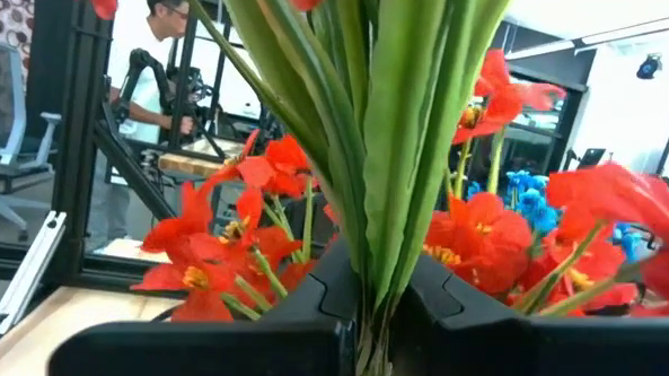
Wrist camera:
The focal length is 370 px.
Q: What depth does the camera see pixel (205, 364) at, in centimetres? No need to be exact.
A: 4 cm
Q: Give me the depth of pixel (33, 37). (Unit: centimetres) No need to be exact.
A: 264 cm
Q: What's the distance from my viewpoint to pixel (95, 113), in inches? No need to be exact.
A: 19 in
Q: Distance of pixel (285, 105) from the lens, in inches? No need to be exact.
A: 3 in
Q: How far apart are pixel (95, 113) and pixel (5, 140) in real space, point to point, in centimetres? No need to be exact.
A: 228 cm
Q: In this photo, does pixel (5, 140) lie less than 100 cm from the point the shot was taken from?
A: Nope
